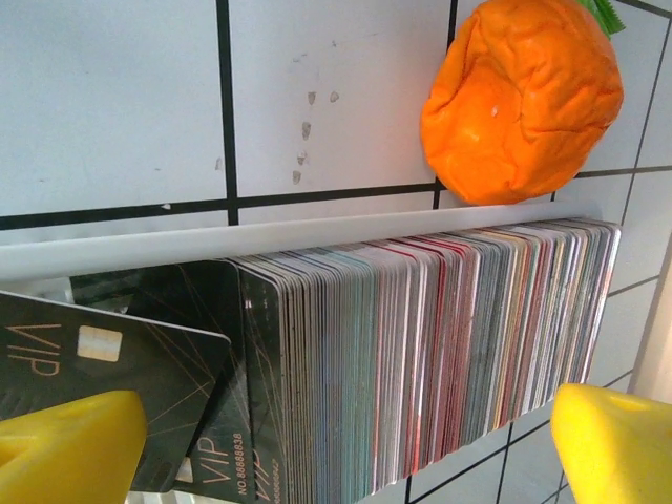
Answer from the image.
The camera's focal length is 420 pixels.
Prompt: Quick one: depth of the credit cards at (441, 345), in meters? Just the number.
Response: 0.138

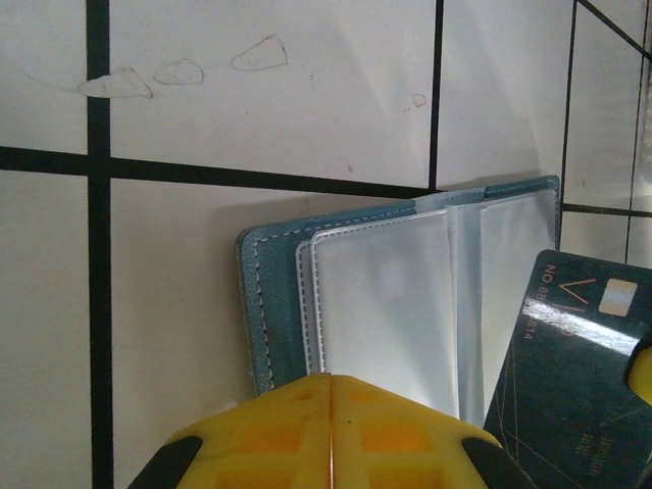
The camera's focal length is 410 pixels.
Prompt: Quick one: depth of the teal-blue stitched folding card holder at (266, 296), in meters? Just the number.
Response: 0.093

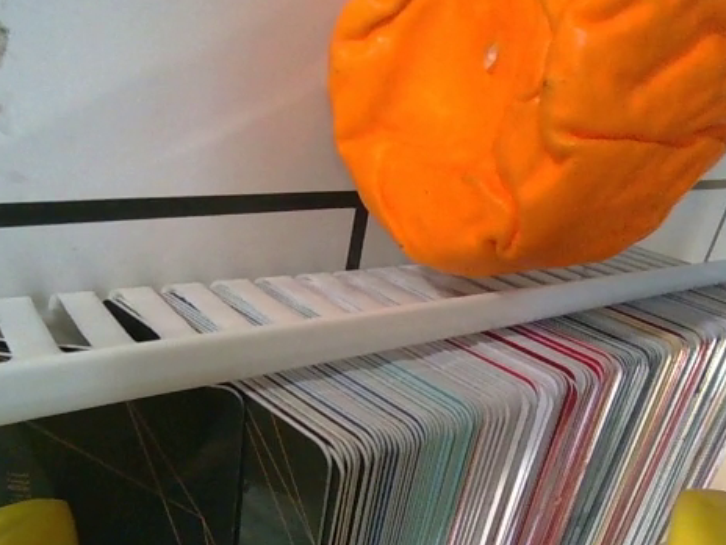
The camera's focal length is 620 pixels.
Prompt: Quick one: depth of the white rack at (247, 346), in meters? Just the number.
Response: 0.081

